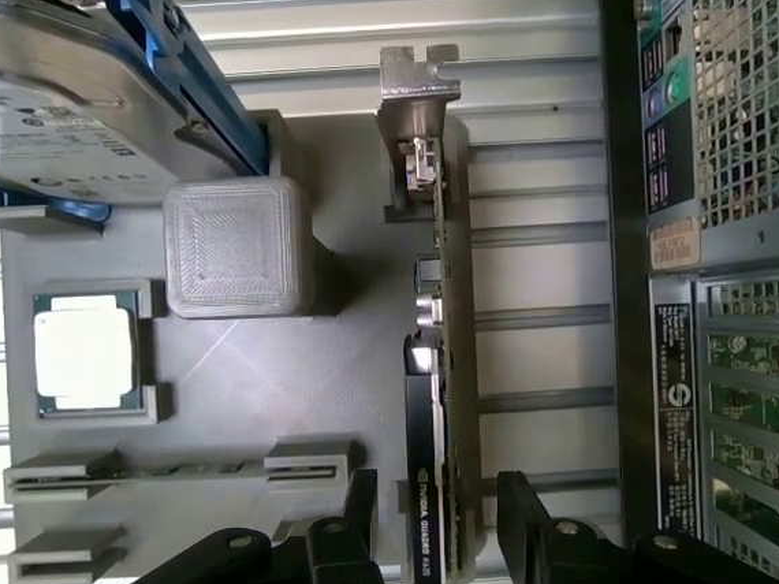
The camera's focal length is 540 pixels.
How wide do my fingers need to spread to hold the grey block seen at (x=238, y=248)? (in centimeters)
Maybe 3.0 cm.
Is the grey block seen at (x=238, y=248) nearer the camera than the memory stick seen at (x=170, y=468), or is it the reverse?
Looks like the grey block.
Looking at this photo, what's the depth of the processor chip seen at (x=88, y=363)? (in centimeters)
Looks like 23.3 cm.
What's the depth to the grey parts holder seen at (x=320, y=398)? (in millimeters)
I'd estimate 248 mm.
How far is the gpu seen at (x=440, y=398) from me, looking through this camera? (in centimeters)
Somewhere near 17.5 cm.
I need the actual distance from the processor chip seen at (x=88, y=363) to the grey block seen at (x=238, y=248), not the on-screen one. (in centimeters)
roughly 16.4 cm
